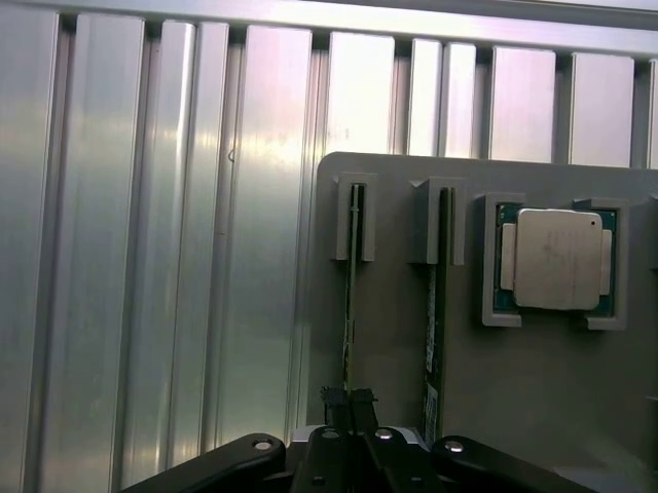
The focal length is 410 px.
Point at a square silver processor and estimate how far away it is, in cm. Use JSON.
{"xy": [558, 241], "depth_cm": 17.3}
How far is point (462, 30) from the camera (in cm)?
19.6
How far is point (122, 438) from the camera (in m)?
0.186
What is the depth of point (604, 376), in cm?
18.6
